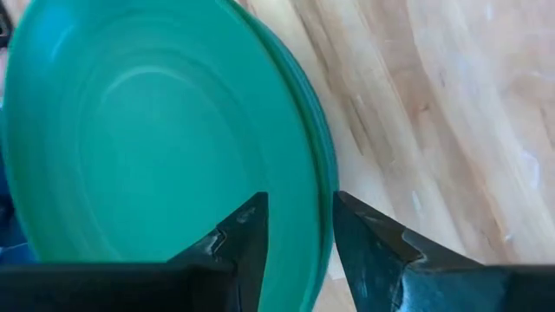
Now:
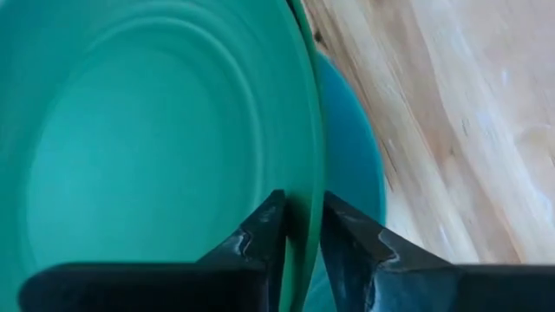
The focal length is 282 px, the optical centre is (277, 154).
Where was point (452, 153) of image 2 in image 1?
[427, 110]
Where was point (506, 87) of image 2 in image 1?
[490, 29]
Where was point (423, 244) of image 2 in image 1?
[395, 215]
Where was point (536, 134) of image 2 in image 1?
[523, 84]
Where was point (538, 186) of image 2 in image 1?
[524, 145]
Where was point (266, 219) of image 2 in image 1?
on the gripper
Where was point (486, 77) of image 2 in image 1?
[468, 17]
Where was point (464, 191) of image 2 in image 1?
[440, 152]
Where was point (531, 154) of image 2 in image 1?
[516, 108]
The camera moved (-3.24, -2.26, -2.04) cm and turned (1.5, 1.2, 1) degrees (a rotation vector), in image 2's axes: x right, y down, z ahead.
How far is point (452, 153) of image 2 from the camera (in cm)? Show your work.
Same point in image 1: (427, 110)
Lens distortion: small
Without the rotation = (427, 110) rotated by (-1.5, -1.2, -1) degrees = (418, 115)
Disparity in y = 115 - 153 = -38 px
Pixels from centre = 115 - 154 = -39 px
Depth = (focal length · move down - pixels from centre · move ahead) / disparity = (282 · (-2.26) - (-39) · (-2.04)) / (-38) = (-637.32 - 79.56) / (-38) = -716.88 / (-38) = 18.9 cm
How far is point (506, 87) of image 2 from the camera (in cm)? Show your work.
Same point in image 1: (490, 29)
Lens distortion: small
Without the rotation = (490, 29) rotated by (-1.5, -1.2, -1) degrees = (476, 36)
Disparity in y = 36 - 87 = -51 px
Pixels from centre = 36 - 154 = -118 px
Depth = (focal length · move down - pixels from centre · move ahead) / disparity = (282 · (-2.26) - (-118) · (-2.04)) / (-51) = (-637.32 - 240.72) / (-51) = -878.04 / (-51) = 17.2 cm
